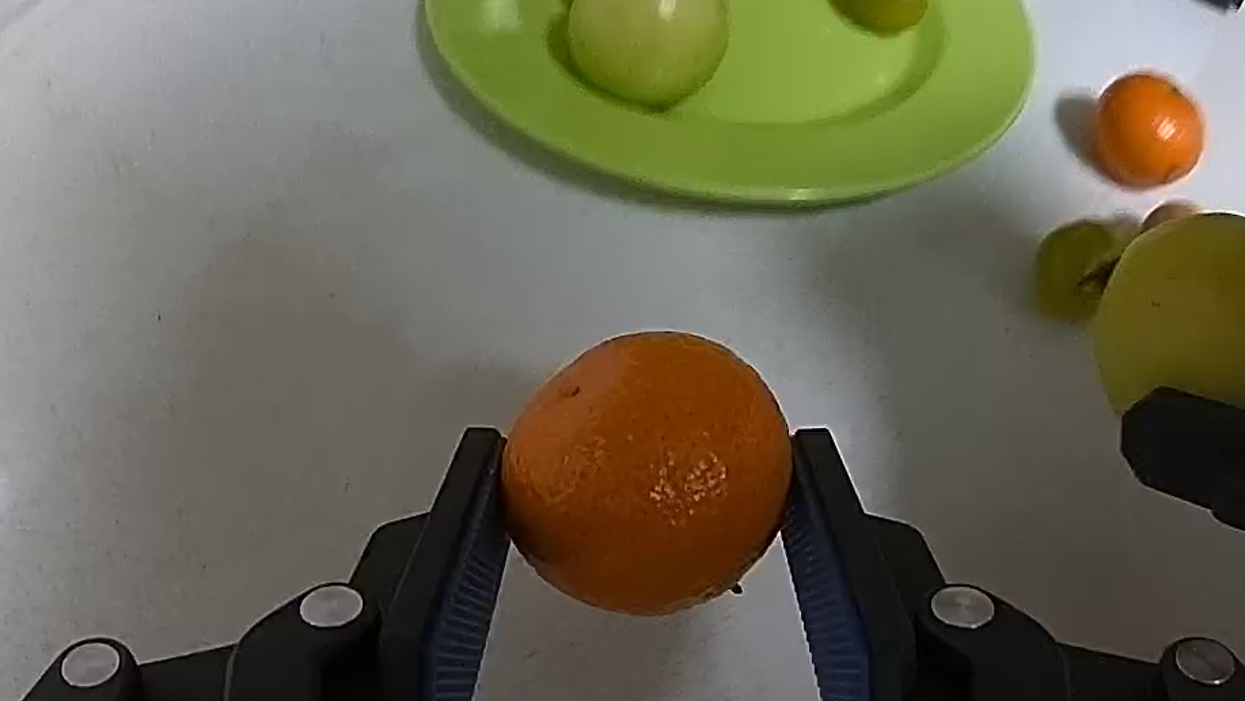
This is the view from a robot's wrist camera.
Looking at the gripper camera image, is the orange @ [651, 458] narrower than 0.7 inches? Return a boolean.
False
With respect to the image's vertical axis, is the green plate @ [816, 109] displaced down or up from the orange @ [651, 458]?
Up
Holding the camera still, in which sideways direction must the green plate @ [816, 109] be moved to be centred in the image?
Left
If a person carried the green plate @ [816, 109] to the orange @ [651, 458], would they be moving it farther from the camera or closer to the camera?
Closer
